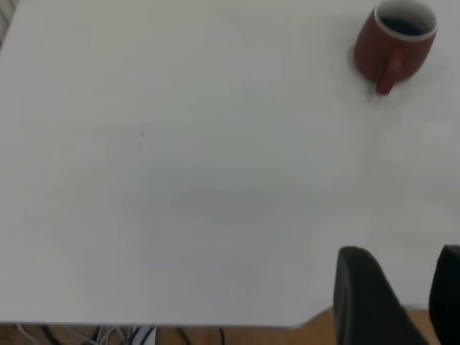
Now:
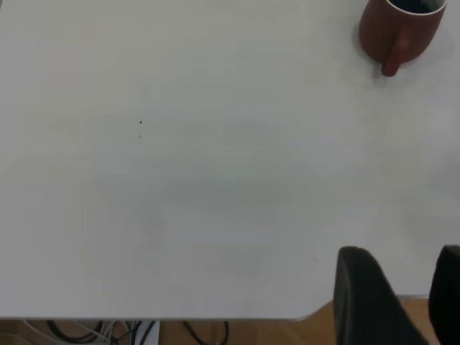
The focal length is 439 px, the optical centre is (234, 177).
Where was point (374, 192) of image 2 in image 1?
[367, 206]
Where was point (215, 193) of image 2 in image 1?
[215, 204]
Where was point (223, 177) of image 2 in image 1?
[222, 189]
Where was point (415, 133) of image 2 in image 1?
[406, 150]
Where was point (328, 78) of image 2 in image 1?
[325, 96]
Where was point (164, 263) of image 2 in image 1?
[164, 271]
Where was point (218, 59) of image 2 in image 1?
[219, 76]
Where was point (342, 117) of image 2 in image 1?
[337, 133]
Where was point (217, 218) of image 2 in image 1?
[216, 228]
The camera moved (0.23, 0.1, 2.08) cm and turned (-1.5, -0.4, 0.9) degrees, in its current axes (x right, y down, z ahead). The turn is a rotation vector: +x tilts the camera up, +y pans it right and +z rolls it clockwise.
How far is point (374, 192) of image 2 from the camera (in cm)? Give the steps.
Same point in image 1: (367, 206)
Lens distortion: small
Without the rotation = (367, 206) rotated by (1.5, 0.4, -0.9) degrees = (371, 192)
Disparity in x = 371 - 374 = -3 px, too small to triangulate
Depth ≈ 49.9 cm
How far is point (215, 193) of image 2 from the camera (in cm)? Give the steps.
Same point in image 1: (215, 204)
Lens distortion: small
Without the rotation = (215, 204) rotated by (1.5, 0.4, -0.9) degrees = (218, 193)
Disparity in x = 218 - 215 = 3 px, too small to triangulate
Depth ≈ 49.4 cm
